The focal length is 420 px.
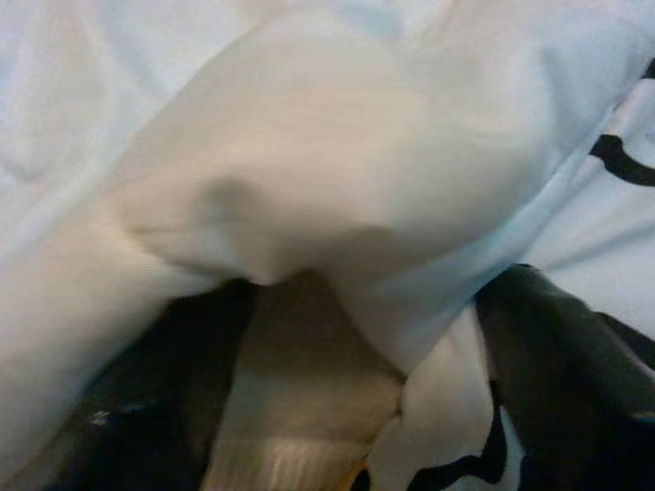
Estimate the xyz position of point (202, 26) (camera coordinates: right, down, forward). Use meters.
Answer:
(-0.038, -0.065, 0.122)

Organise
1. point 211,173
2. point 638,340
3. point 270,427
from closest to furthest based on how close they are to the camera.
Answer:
1. point 211,173
2. point 638,340
3. point 270,427

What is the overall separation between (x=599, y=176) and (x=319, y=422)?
9.2 cm

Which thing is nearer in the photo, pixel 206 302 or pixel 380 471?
pixel 206 302

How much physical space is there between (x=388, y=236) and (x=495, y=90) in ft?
0.134

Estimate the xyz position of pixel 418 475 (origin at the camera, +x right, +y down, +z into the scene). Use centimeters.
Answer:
(2.0, 5.2, 9.2)

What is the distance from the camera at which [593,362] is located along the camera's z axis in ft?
0.206

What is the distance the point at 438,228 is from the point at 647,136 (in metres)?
0.073

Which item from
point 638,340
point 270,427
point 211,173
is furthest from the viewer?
point 270,427

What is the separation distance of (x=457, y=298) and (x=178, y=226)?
0.183 feet

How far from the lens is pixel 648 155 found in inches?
3.81

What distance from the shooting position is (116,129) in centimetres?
10.7

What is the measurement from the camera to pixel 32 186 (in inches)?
4.11

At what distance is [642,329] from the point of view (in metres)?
0.089

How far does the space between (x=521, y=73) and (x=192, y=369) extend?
8.2 centimetres

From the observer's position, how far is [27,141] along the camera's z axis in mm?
108

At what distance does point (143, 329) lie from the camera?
65mm

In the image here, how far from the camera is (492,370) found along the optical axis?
8.8 cm

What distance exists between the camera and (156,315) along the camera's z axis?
6.5 centimetres

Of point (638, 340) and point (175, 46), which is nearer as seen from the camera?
point (638, 340)

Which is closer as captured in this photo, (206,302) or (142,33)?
(206,302)

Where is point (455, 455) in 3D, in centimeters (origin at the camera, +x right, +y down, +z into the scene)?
(2.8, 4.6, 8.9)
